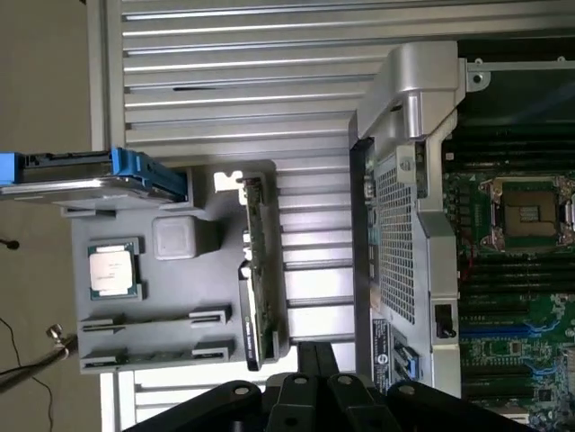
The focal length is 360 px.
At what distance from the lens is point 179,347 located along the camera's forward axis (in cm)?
36.3

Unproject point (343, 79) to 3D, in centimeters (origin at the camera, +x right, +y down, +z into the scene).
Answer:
(6.2, -15.3, 38.4)

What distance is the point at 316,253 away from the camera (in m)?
0.377

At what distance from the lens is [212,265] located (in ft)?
1.206

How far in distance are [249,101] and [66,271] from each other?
1.136 m

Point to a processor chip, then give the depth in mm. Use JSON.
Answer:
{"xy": [112, 271], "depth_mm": 353}

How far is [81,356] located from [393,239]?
0.332 m

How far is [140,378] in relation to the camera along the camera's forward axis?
1.221 ft

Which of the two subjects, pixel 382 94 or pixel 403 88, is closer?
pixel 403 88

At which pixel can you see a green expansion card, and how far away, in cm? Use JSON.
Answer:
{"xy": [256, 271], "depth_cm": 29.7}

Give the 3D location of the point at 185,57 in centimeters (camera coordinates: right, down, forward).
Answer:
(-11.2, -18.0, 38.7)

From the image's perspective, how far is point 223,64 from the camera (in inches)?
15.22

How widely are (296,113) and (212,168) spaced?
108mm

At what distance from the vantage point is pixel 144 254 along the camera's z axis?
368 mm

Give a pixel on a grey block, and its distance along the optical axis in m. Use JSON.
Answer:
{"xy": [175, 236], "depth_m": 0.232}

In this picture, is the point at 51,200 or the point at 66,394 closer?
the point at 51,200

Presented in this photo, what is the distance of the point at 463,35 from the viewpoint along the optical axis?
1.257 feet

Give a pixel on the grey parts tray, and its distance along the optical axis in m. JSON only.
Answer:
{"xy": [172, 280], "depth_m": 0.367}

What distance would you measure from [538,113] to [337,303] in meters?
0.268

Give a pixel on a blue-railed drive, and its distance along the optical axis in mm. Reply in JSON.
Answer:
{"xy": [100, 174], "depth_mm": 223}

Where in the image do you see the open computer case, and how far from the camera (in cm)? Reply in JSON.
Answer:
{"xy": [404, 207], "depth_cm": 24.7}

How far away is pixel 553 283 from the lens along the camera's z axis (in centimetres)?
35.5

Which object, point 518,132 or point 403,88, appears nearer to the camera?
point 403,88
